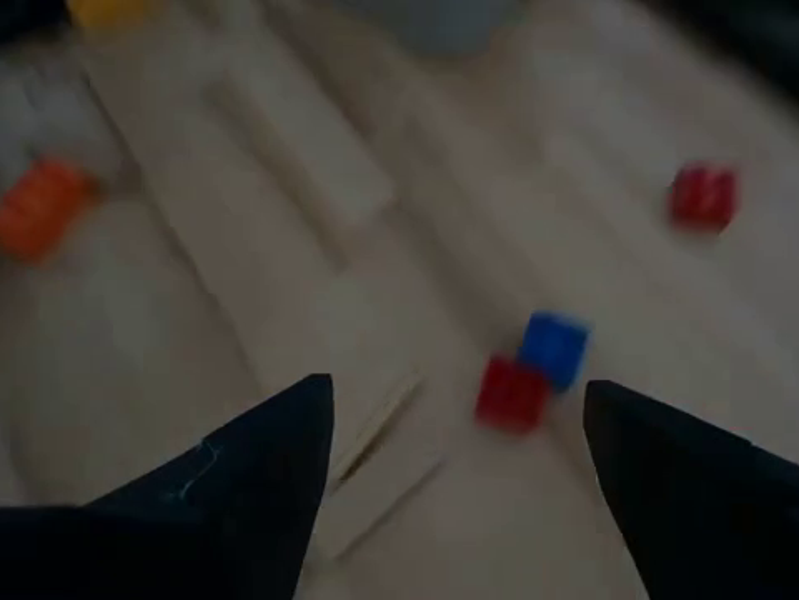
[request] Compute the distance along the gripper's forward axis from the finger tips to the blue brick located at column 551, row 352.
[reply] 162 mm.
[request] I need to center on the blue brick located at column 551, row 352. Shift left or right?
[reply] Right.
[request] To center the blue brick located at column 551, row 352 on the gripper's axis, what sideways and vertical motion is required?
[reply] Right 62 mm / down 69 mm.
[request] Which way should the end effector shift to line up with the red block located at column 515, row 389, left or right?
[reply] Right.
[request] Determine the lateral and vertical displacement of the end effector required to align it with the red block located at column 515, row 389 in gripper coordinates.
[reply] Right 41 mm / down 83 mm.
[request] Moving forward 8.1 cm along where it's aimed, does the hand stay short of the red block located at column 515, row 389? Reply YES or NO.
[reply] YES.
